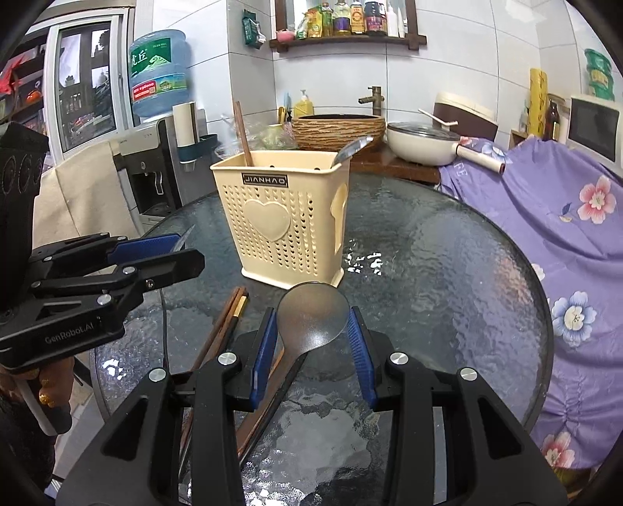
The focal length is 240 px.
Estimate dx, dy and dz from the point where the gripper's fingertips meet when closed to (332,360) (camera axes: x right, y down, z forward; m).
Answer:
(0.020, 0.070, 0.087)

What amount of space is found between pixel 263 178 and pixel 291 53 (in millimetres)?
1206

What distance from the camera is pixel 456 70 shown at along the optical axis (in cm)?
73.9

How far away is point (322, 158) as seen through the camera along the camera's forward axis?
249 millimetres

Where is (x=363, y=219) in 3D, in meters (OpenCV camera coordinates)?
(0.098, -0.059, 0.439)

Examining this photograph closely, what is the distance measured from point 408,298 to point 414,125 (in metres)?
0.794

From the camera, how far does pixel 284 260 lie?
0.890 feet

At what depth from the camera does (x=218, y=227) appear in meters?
0.446

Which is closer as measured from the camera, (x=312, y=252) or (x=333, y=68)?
(x=312, y=252)

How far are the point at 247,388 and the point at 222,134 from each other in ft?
3.460

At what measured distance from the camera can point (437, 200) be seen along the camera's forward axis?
50.9 cm

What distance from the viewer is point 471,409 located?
4.7 cm

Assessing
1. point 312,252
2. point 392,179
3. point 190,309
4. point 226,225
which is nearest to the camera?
point 312,252

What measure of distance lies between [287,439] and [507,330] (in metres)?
0.274

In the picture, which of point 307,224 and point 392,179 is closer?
point 307,224

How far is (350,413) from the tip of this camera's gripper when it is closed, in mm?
115

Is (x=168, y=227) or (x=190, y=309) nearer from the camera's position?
(x=190, y=309)

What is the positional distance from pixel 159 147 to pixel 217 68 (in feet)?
1.350

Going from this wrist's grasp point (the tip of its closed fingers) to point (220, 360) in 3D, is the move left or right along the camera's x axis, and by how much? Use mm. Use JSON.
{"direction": "left", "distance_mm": 34}

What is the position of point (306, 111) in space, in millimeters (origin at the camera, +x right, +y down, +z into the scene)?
(-25, -701, 1057)

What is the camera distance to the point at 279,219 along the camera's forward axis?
0.775 feet

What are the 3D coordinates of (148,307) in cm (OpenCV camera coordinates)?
(-23.2, 8.0, 27.7)

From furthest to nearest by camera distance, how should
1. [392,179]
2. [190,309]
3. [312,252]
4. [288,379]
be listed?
1. [392,179]
2. [190,309]
3. [312,252]
4. [288,379]

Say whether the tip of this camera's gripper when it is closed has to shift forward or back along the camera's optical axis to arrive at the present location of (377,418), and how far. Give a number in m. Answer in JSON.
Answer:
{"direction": "forward", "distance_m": 0.034}

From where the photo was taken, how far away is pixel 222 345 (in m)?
0.226

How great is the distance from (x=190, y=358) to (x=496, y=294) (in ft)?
1.304

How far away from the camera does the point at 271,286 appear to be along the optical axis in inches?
12.09
